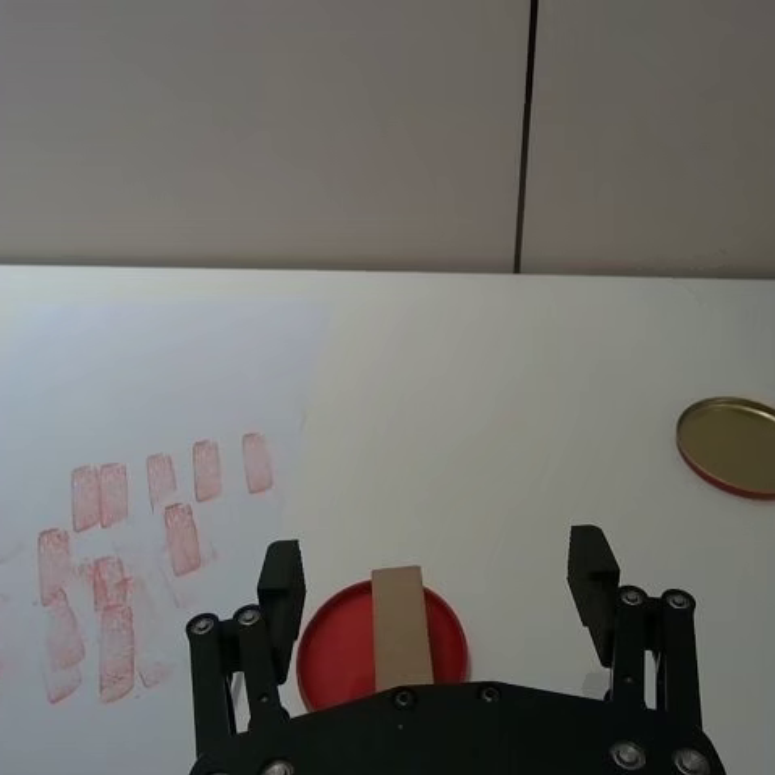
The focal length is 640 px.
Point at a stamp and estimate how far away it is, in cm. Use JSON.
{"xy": [397, 623], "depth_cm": 21.8}
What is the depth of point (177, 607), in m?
0.267
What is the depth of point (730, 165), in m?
0.394
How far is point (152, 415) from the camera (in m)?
0.355
